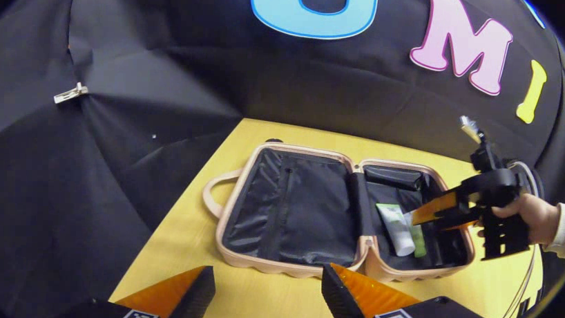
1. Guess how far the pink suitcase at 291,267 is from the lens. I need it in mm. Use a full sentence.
The camera sees the pink suitcase at 291,267 at a depth of 284 millimetres.
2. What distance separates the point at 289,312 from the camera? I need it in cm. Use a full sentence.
The point at 289,312 has a depth from the camera of 25.3 centimetres.
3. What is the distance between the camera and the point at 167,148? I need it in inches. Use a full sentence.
The point at 167,148 is at a depth of 25.1 inches.
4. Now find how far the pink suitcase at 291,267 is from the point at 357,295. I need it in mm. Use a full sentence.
distance from the point at 357,295 to the pink suitcase at 291,267 is roughly 213 millimetres
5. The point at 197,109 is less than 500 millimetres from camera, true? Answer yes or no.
No
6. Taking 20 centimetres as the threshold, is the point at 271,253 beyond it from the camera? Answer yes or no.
Yes
